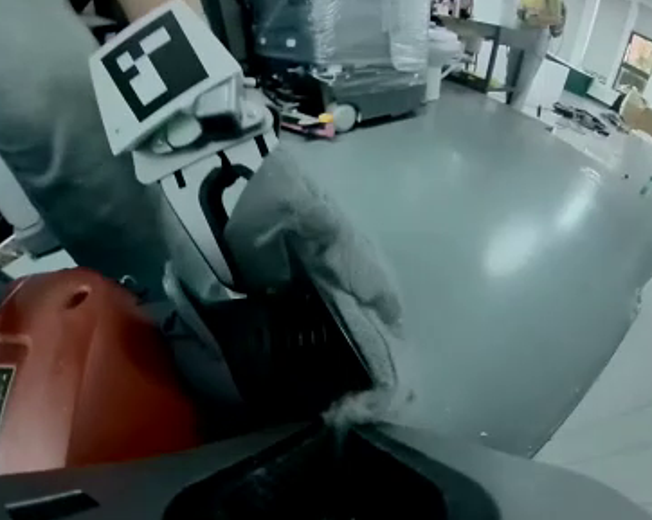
1. Which object has the greater depth, the point at [415, 243] or the point at [197, 224]? Reply in plain English.
That's the point at [415, 243].
2. If you measured from the camera, how much farther would the point at [319, 130] be than the point at [253, 159]? Reply in plain English.
Close to 98.4 centimetres.
3. Depth check: which is nearer the camera, the point at [188, 215] or the point at [544, 277]? Reply in plain English.
Looks like the point at [188, 215].
4. What's the depth to the point at [543, 405]? Reply in plain English.
Somewhere near 40.9 centimetres.
5. What's the spatial distance between the point at [543, 405] and the point at [415, 243]? Reply in plain English.
approx 51.0 centimetres
